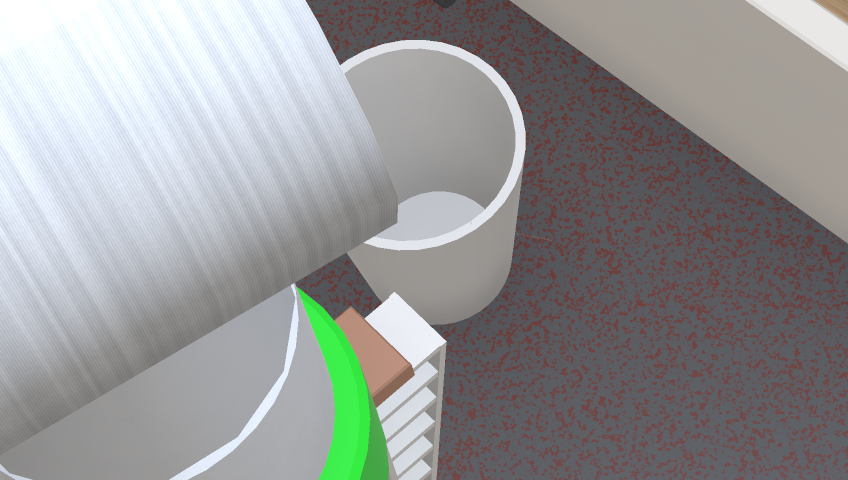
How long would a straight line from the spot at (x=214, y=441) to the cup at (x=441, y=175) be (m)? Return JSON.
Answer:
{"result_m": 0.433}
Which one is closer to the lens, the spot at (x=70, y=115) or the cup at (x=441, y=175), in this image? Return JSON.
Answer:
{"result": "spot at (x=70, y=115)"}
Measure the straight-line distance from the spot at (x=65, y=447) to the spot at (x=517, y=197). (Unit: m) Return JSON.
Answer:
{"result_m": 0.391}
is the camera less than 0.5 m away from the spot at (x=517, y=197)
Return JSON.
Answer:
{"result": false}
